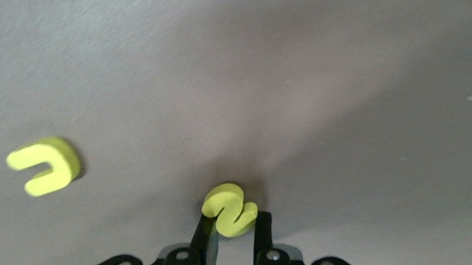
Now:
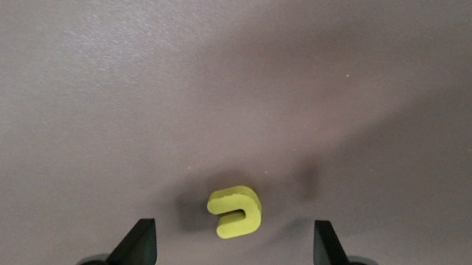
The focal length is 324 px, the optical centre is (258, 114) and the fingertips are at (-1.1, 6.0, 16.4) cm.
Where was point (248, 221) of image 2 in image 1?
[55, 176]
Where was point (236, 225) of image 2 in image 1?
[44, 180]
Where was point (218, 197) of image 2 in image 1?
[19, 150]
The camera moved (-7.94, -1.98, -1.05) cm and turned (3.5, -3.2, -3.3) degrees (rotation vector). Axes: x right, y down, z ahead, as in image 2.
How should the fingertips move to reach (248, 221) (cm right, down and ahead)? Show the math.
Match in image 1: (55, 176)
Lens distortion: small
Without the rotation = (55, 176) rotated by (-3.5, 3.2, 3.3) degrees = (73, 183)
Shift in x = 73 - 248 = -175 px
Pixels from centre = 73 - 258 = -185 px
Depth = (focal length * move right - pixels from centre * move ahead) / shift = (324 * (-7.94) - (-185) * (-1.05)) / (-175) = (-2572.56 - 194.25) / (-175) = -2766.81 / (-175) = 15.8 cm
Right of the camera = (x - centre x) * depth / focal length = (248 - 258) * 15.8 / 324 = -0.5 cm
Down from the camera = (y - centre y) * depth / focal length = (221 - 114) * 15.8 / 324 = 5.2 cm
Offset = (right, down, depth) - fingertips = (-0.5, 5.2, 15.8) - (-1.1, 6.0, 16.4) = (0.6, -0.8, -0.6) cm
Would closing now pinch that exact spot? yes
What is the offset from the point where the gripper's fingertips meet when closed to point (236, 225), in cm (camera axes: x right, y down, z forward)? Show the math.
Match in image 1: (44, 180)
Lens distortion: small
Without the rotation = (44, 180) rotated by (-3.5, 3.2, 3.3) degrees = (63, 186)
Shift in x = 63 - 236 = -173 px
Pixels from centre = 63 - 258 = -195 px
Depth = (focal length * move right - pixels from centre * move ahead) / shift = (324 * (-7.94) - (-195) * (-1.05)) / (-173) = (-2572.56 - 204.75) / (-173) = -2777.31 / (-173) = 16.1 cm
Right of the camera = (x - centre x) * depth / focal length = (236 - 258) * 16.1 / 324 = -1.1 cm
Down from the camera = (y - centre y) * depth / focal length = (225 - 114) * 16.1 / 324 = 5.5 cm
Offset = (right, down, depth) - fingertips = (-1.1, 5.5, 16.1) - (-1.1, 6.0, 16.4) = (0.0, -0.5, -0.3) cm
Would closing now pinch that exact spot? yes
